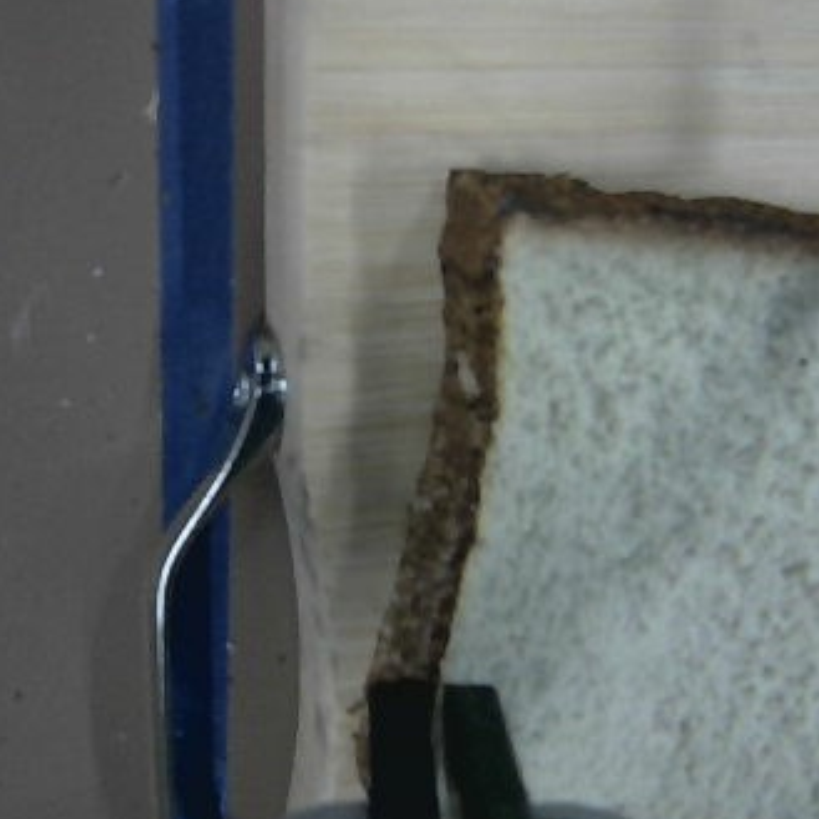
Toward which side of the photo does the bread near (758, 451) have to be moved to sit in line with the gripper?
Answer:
left
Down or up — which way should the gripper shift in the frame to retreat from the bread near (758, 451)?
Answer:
down
